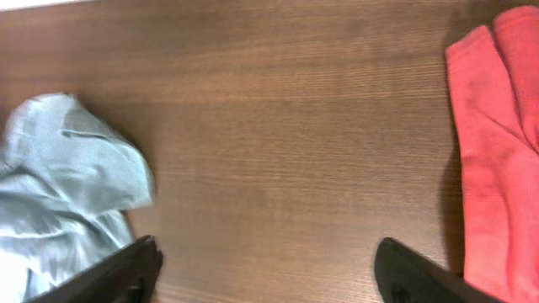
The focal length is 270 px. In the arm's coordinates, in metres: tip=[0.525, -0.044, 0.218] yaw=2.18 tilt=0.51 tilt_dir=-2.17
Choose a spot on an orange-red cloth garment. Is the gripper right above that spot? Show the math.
Orange-red cloth garment: pixel (493, 64)
Going straight down, the gripper lands at: (306, 190)
Error right in the picture ≈ 0.170 m
Error up in the picture ≈ 0.122 m
Picture right, in the arm's axes = (cos(yaw), sin(yaw)) = (cos(2.18), sin(2.18)) = (-0.572, 0.820)
Picture up, in the arm's axes = (-sin(yaw), cos(yaw)) = (-0.820, -0.572)
Move = error right × picture right + error up × picture up = 0.170 × (-0.572, 0.820) + 0.122 × (-0.820, -0.572) = (-0.197, 0.070) m
Target = tip + move = (0.525, -0.044) + (-0.197, 0.070) = (0.328, 0.026) m
Distance to move = √((-0.197)² + 0.070²) = 0.209 m
Lined up (within 0.02 m)? 0.209 ≥ 0.02, so no
